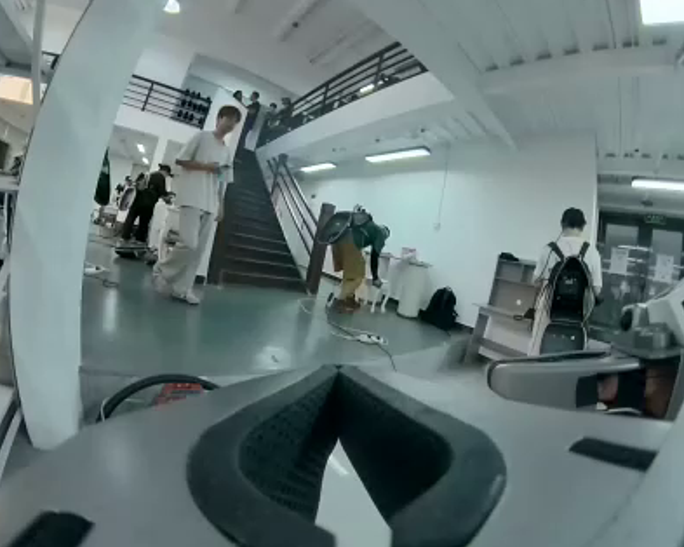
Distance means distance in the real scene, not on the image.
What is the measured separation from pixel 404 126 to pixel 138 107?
5906 mm

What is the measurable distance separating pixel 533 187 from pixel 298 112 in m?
4.828

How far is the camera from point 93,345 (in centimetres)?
99.8

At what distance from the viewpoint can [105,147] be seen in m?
0.668

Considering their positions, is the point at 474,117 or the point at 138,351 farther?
the point at 474,117

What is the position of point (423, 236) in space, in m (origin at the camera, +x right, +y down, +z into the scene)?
(1.177, -0.523, 3.659)

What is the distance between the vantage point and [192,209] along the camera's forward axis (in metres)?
1.841

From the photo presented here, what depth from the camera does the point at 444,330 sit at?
10.119ft

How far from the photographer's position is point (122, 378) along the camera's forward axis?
895 millimetres

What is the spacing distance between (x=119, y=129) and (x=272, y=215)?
443.1 cm

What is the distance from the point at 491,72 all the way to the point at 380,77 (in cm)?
197.7

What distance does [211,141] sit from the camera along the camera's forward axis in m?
1.782

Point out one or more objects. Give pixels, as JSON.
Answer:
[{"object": "backpack", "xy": [566, 293]}]

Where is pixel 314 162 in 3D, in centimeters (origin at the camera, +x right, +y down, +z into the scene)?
(-57.7, -231.9, 516.9)

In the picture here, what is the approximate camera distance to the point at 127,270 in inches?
89.66

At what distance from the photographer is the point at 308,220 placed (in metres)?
4.276

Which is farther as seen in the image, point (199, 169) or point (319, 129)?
point (319, 129)

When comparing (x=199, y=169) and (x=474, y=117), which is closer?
(x=199, y=169)
